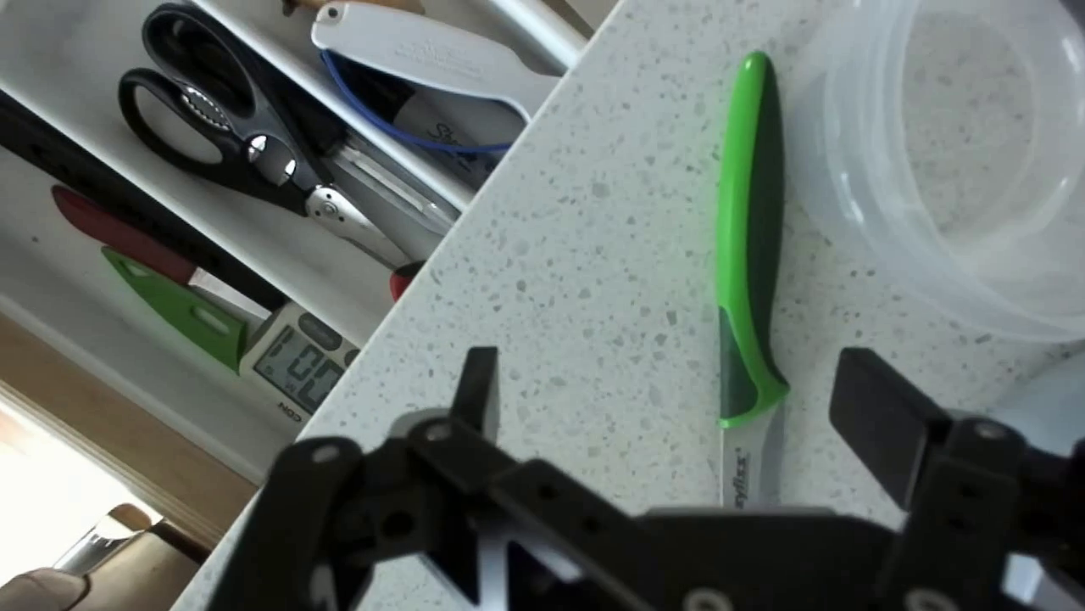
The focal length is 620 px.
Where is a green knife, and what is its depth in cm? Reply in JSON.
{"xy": [746, 280], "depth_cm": 19.9}
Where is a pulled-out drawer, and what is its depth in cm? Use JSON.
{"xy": [128, 434], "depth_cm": 31.0}
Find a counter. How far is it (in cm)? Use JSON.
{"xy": [592, 296], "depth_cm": 21.2}
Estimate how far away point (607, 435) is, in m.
0.22
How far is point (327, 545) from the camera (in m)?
0.09
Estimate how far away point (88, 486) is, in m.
0.38
